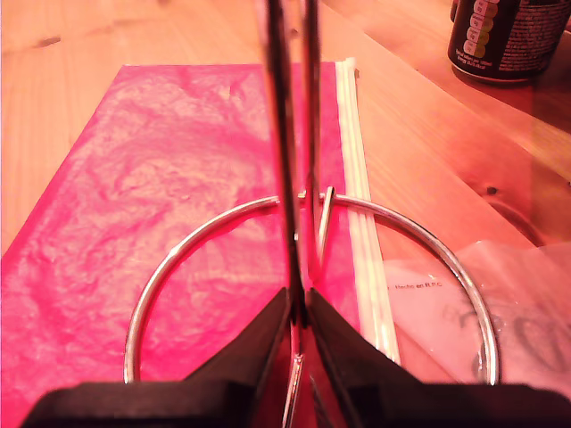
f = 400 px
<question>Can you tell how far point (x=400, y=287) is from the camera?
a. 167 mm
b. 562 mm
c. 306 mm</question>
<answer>a</answer>
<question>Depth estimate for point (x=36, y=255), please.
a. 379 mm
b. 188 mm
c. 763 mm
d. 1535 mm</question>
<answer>b</answer>
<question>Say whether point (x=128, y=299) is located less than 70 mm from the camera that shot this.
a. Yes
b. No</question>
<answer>b</answer>
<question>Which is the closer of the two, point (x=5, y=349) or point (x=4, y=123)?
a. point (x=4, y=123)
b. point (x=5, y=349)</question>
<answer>b</answer>
